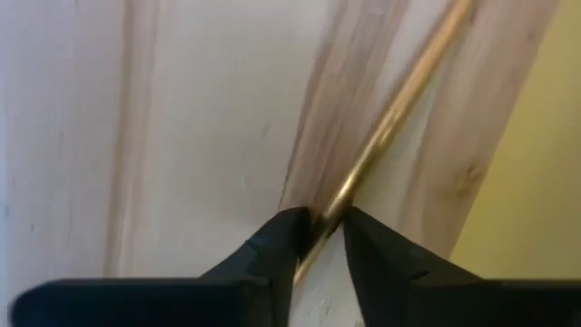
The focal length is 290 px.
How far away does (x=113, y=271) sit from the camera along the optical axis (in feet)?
0.334

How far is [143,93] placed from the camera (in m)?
0.085

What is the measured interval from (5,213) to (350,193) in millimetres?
110

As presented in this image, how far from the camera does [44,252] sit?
0.318ft

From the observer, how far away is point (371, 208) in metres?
0.104

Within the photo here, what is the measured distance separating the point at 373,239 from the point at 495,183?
0.060 m

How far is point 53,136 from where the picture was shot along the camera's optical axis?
8.6 centimetres

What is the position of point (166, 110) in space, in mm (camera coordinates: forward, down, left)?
(87, -17, 38)

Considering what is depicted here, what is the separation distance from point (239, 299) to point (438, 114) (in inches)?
3.46

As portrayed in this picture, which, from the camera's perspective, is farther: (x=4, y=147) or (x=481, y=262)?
(x=481, y=262)

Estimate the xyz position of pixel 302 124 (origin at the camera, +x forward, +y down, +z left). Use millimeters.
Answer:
(93, -13, -3)

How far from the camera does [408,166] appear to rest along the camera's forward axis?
102 millimetres

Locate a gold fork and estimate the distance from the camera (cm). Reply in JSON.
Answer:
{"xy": [389, 128], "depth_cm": 9.4}

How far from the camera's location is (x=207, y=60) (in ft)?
0.276

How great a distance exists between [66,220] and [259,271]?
0.245ft

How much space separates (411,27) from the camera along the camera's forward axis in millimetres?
87
